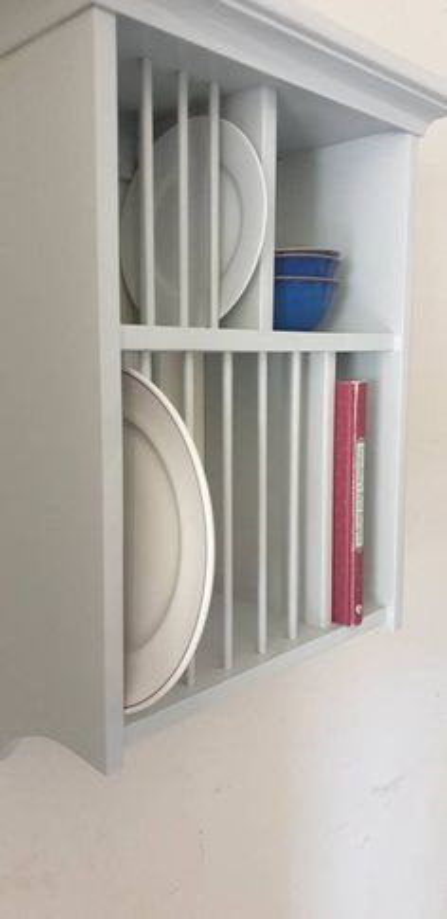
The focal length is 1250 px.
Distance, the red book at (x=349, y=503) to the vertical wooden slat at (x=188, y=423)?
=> 24.1 centimetres
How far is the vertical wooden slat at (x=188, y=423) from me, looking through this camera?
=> 110.6 centimetres
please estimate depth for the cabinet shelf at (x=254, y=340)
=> 111.7 centimetres
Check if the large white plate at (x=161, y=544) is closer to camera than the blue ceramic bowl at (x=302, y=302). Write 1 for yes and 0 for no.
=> 1
